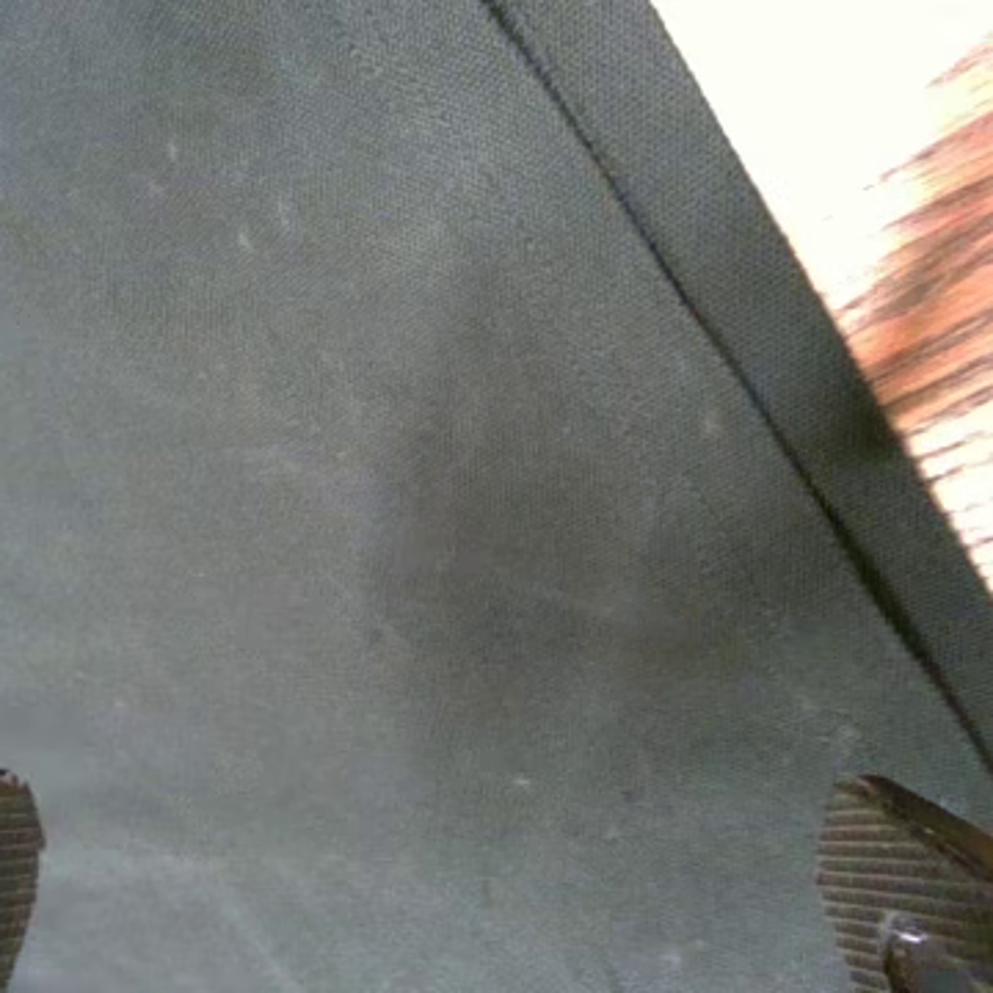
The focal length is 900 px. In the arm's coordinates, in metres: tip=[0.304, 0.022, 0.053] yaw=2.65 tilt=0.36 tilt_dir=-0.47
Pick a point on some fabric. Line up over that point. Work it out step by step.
Fabric: at (224, 442)
Where the gripper would land: (563, 555)
Gap right in the image ~ -0.065 m
Gap up in the image ~ 0.011 m
Image right, in the arm's axes = (cos(yaw), sin(yaw)) = (cos(2.65), sin(2.65)) = (-0.882, 0.472)
Image up, in the arm's axes = (-sin(yaw), cos(yaw)) = (-0.472, -0.882)
Move = gap right * image right + gap up * image up = -0.065 * (-0.882, 0.472) + 0.011 * (-0.472, -0.882) = (0.052, -0.040) m
Goal = tip + move = (0.304, 0.022) + (0.052, -0.040) = (0.356, -0.018) m
Distance to move = sqrt(0.052**2 + (-0.040)**2) = 0.066 m
Lined up already (within 0.02 m)? 0.066 >= 0.02, so no
